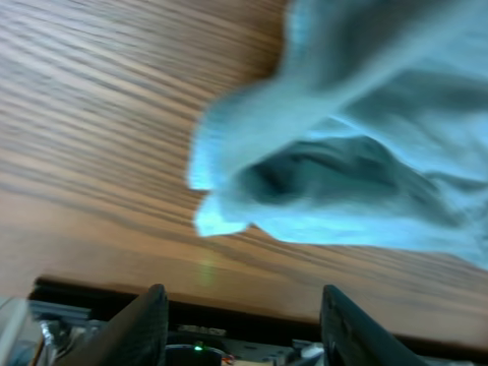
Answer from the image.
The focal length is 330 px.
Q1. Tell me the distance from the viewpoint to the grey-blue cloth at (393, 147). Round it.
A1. 15 centimetres

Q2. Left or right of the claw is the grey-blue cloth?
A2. right

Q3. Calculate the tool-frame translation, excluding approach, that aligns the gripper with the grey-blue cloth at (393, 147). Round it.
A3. right: 7 centimetres / up: 2 centimetres

